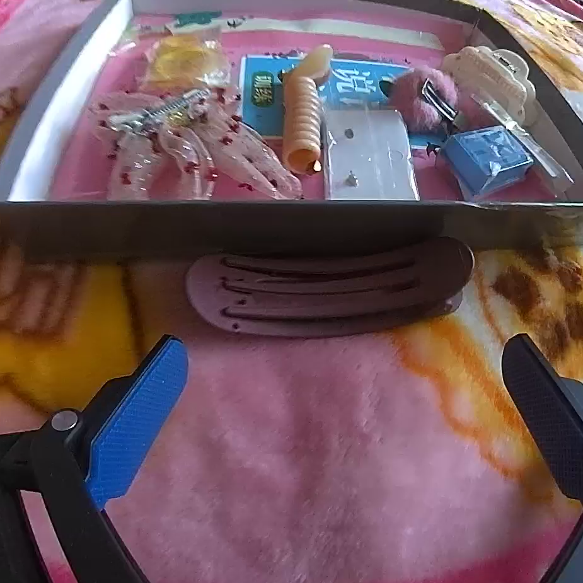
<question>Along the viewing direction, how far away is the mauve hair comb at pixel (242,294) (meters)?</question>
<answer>Roughly 0.135 m.</answer>
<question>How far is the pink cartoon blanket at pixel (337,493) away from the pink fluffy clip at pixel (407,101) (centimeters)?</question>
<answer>18.3 cm or so.</answer>
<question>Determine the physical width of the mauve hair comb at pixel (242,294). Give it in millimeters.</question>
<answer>My estimate is 29 mm.</answer>
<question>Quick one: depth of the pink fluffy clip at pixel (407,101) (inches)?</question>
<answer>Depth: 7.7 in.</answer>
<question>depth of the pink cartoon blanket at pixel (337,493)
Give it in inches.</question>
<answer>Maybe 4.4 in.</answer>
